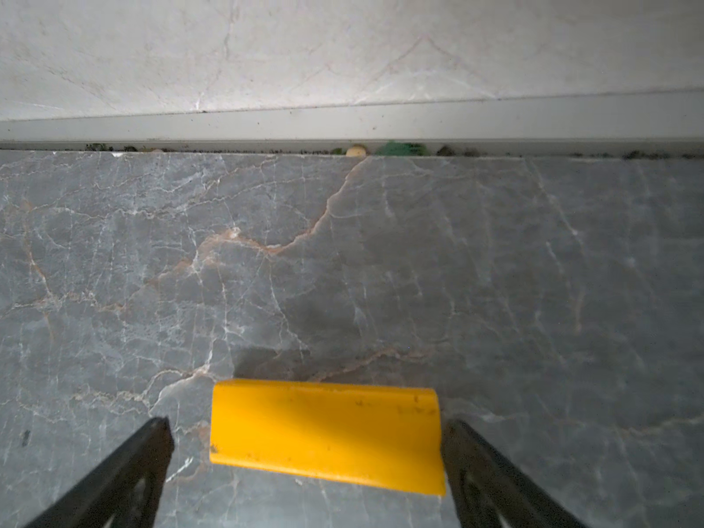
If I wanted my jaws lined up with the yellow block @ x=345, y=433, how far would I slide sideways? About 1.2 cm right, I think.
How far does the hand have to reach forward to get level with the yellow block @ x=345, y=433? Around 0.8 cm forward.
